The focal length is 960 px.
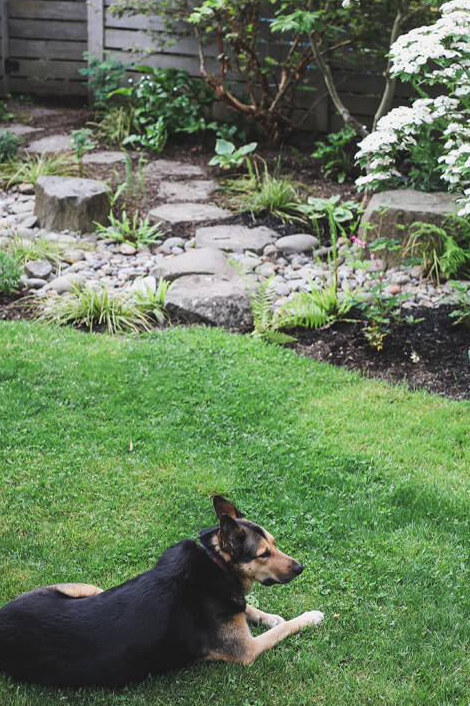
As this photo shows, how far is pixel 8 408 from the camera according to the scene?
4.83 metres

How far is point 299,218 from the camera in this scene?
289 inches

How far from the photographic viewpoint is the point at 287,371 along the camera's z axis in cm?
527

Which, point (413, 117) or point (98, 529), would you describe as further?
point (413, 117)

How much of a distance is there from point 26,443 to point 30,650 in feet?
5.23

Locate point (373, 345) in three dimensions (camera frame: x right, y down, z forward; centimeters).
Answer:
(80, -4, 550)

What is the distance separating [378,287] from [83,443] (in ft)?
6.79

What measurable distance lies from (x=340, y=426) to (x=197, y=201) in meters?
3.56

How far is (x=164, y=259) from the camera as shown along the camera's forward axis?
262 inches

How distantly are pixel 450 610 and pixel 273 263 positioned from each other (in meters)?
3.55

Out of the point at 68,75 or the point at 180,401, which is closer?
the point at 180,401

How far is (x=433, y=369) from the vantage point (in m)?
5.36

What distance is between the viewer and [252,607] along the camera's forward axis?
11.5 feet

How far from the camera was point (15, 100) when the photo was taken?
10.7 meters

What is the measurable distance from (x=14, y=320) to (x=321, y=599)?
3.01 m

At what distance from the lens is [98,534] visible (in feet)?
12.8

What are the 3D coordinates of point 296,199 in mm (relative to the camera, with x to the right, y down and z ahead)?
(491, -1221, 7551)

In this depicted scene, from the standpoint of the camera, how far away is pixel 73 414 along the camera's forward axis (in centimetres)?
482

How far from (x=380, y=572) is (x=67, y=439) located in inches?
65.6

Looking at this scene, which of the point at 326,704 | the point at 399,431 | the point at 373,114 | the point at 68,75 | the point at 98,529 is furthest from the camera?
the point at 68,75

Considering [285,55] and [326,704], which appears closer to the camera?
[326,704]

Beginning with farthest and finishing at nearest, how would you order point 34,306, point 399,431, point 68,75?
point 68,75 → point 34,306 → point 399,431

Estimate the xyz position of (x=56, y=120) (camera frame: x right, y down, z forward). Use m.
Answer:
(-1.88, -2.44, 9.95)
